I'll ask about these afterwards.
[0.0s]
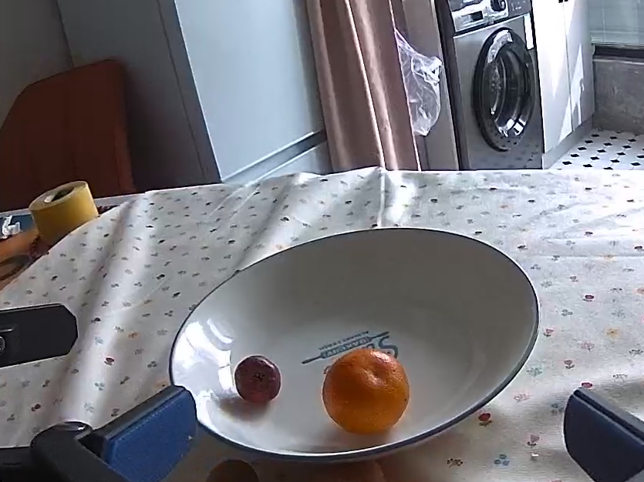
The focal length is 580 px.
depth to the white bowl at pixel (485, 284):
14 inches
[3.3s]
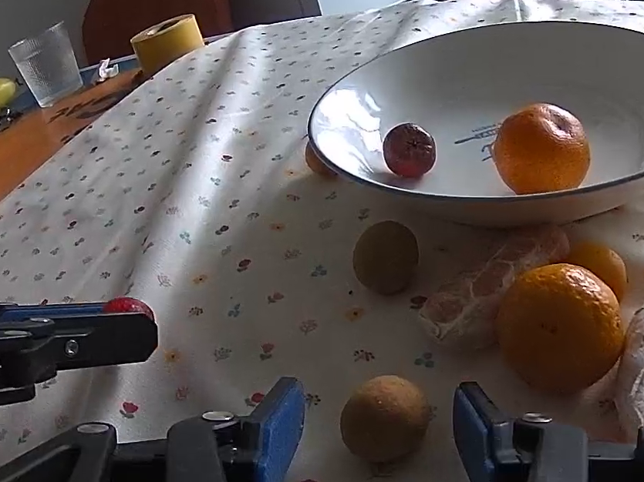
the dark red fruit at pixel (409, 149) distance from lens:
11 inches
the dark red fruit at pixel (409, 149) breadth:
1 inch
